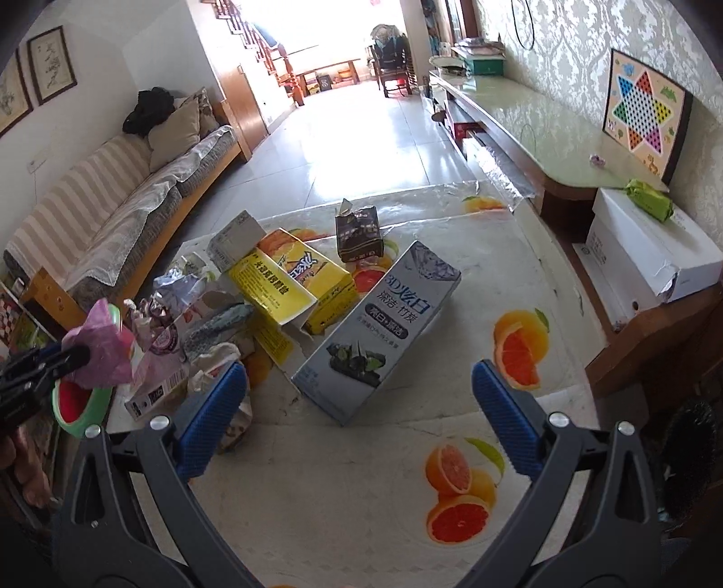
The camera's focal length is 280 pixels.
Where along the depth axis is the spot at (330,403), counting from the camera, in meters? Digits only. 0.166
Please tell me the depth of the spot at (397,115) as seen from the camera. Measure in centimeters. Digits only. 199.0
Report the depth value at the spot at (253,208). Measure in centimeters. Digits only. 141.8
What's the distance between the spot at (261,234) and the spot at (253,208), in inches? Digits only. 50.5
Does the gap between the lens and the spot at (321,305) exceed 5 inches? yes
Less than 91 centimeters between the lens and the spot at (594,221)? yes
